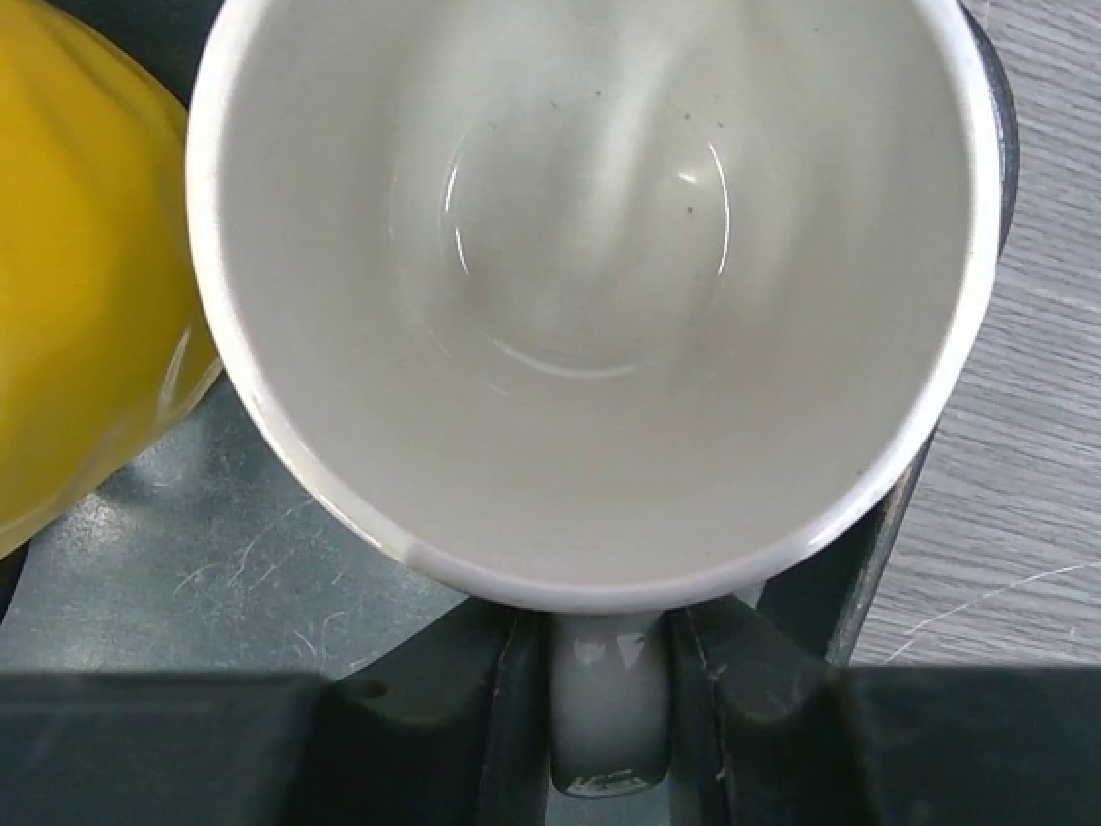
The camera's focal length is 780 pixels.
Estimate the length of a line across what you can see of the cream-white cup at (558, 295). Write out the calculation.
Real span ≈ 8.1 cm
Opposite edges: (203, 295), (987, 295)
Span in pixels = 987 - 203 = 784 px
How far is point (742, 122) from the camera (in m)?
0.13
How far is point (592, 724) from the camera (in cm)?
10.3
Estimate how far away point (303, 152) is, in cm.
9.1
